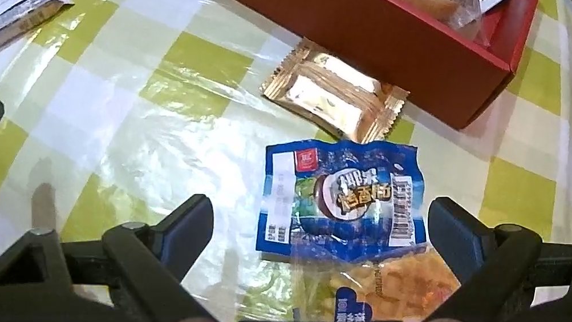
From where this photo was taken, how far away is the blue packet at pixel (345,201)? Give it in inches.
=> 8.4
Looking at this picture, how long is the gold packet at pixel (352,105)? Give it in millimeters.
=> 78
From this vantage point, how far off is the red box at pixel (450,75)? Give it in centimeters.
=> 22.8
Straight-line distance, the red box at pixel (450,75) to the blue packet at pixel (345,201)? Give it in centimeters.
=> 9.0
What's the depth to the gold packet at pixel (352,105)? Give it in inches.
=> 9.8
